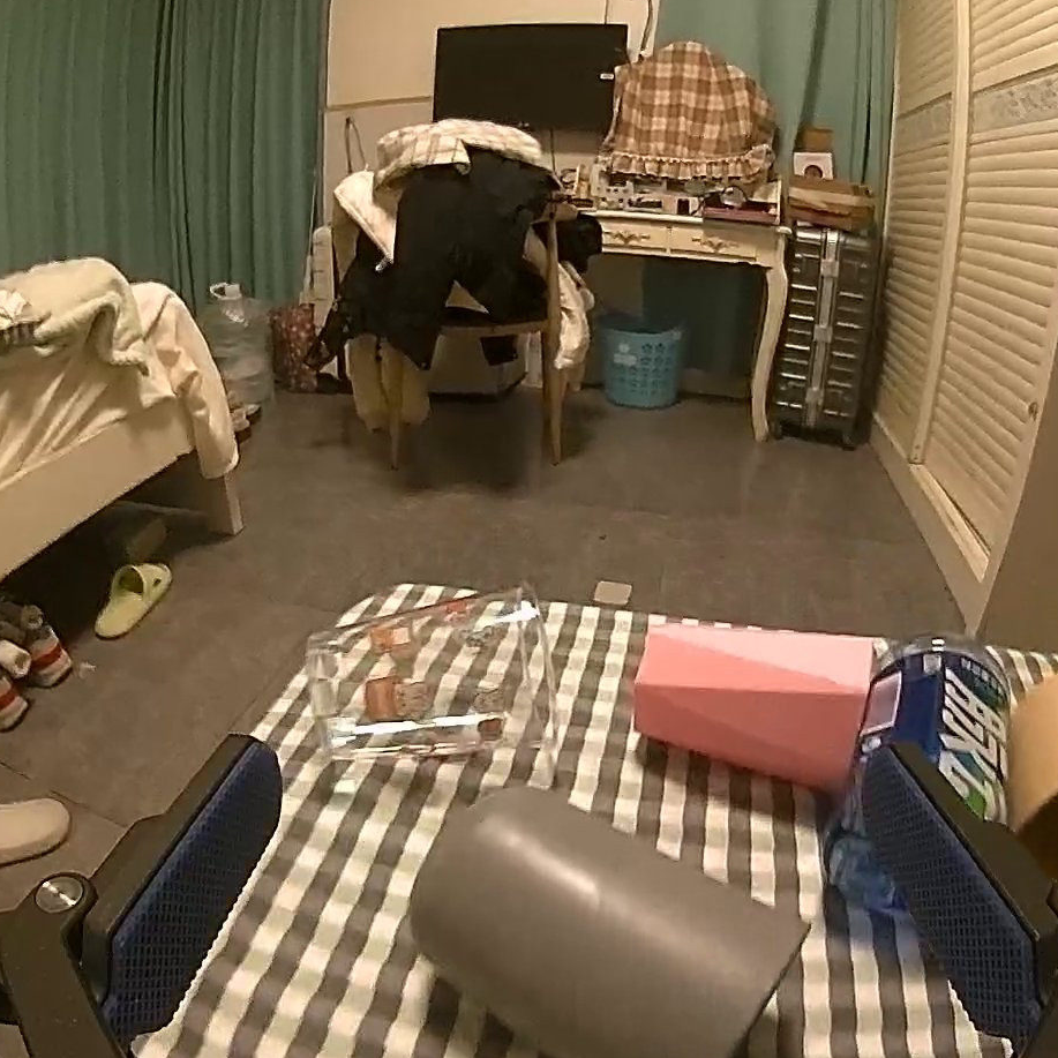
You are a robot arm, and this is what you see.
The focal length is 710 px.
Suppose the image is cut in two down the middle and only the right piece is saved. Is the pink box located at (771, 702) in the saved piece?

Yes

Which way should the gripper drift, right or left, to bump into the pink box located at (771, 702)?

Right

